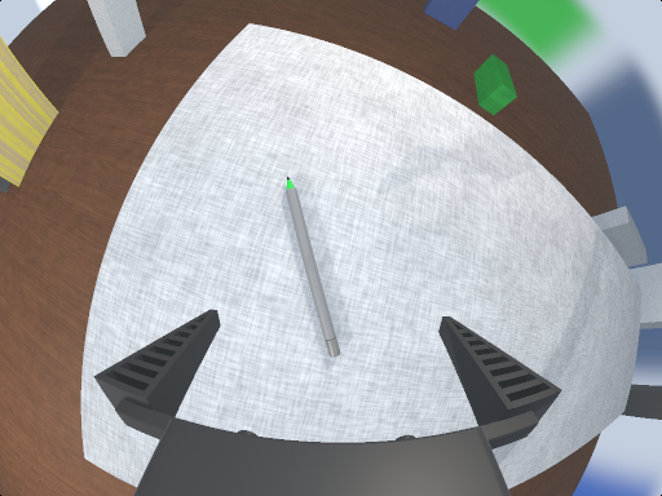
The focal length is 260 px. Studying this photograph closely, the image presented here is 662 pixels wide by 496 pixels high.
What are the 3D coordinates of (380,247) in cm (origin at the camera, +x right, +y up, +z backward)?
(4.1, 0.1, -20.8)

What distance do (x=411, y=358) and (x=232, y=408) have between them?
0.495 feet

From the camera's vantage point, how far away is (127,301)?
0.495 ft

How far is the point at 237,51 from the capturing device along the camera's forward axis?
0.213 metres

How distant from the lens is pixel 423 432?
0.612ft

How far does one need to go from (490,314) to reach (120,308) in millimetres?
339

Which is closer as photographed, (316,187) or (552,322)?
(316,187)

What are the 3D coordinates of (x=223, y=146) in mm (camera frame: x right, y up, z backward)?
(-91, 85, -191)

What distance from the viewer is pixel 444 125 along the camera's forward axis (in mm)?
258

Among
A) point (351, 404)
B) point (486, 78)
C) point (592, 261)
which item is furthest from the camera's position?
point (486, 78)

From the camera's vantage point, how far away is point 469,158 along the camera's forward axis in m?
0.258

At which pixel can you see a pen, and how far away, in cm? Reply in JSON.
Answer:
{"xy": [312, 270], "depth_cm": 18.2}

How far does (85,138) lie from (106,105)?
0.680 feet

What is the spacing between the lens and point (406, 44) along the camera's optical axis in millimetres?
1339

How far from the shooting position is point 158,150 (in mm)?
176

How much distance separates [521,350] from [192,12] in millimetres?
2195

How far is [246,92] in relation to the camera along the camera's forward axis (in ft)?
0.675
